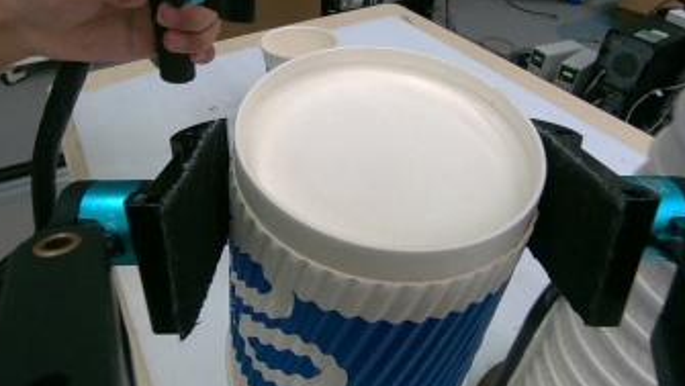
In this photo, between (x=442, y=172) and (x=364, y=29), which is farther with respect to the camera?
(x=364, y=29)

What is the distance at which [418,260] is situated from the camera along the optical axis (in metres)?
0.071

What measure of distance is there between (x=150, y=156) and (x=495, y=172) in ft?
1.424

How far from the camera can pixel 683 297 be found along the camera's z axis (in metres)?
0.068

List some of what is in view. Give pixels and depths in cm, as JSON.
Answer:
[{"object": "single small white cup", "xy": [297, 43], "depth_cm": 46.7}]

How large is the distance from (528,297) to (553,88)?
34.4 centimetres

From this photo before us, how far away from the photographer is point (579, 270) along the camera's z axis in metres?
0.083

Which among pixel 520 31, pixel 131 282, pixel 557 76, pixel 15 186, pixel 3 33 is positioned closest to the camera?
pixel 3 33

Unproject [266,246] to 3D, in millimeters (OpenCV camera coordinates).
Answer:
(-13, 9, 78)

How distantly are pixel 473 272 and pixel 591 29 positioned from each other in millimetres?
2738

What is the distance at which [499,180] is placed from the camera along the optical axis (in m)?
0.086

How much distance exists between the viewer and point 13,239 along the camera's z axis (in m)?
1.244

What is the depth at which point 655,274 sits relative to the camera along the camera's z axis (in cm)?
12.7

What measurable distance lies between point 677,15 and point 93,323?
6.397ft

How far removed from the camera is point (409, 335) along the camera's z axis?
0.081 m

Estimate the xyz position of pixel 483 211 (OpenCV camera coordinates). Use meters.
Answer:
(0.025, 0.003, 0.081)

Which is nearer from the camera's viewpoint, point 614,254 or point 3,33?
point 614,254

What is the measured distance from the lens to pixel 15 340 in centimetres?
5.1
